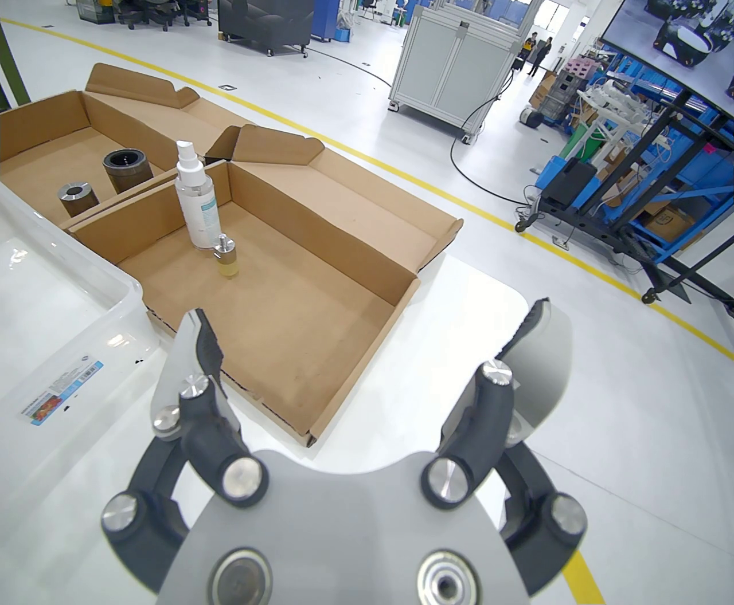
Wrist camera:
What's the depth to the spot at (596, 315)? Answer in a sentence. The spot at (596, 315) appears at a camera distance of 141.4 cm.
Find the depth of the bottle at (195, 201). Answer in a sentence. The estimated depth of the bottle at (195, 201) from the camera is 31.4 cm.
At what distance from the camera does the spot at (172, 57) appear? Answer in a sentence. The depth of the spot at (172, 57) is 235.8 cm.
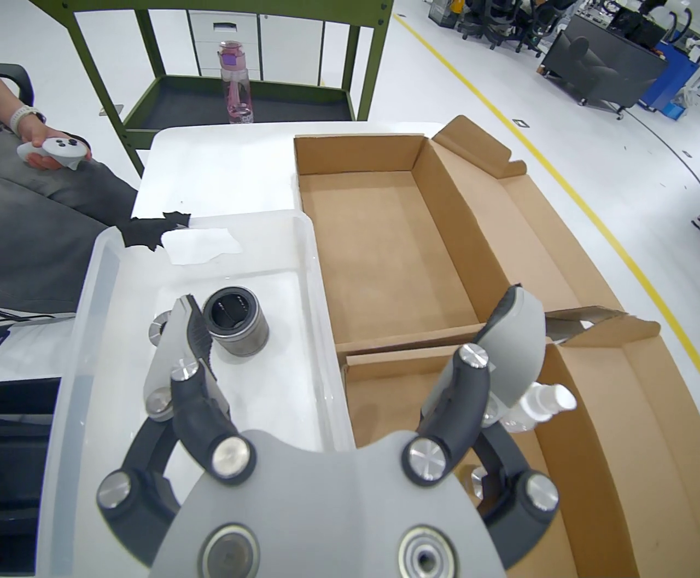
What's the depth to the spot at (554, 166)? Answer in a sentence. The spot at (554, 166) appears at a camera distance of 169.5 cm.
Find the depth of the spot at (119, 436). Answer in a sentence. The estimated depth of the spot at (119, 436) from the camera is 23.7 cm.
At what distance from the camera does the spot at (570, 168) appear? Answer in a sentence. The depth of the spot at (570, 168) is 171.9 cm.
